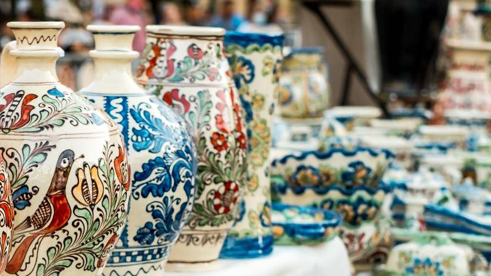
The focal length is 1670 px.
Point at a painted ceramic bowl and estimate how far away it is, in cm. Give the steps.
Location: (332, 167)
Edge pixels: (271, 172), (386, 164)
Apparent size = √((386 - 271)² + (172 - 164)²) = 115 px
True size ≈ 21.1 cm
Depth = focal length · true size / apparent size = 1670 · 21.1 / 115 = 306.4 cm
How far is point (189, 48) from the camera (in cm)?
247.5
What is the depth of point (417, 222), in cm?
341.1
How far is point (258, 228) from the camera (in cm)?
271.6
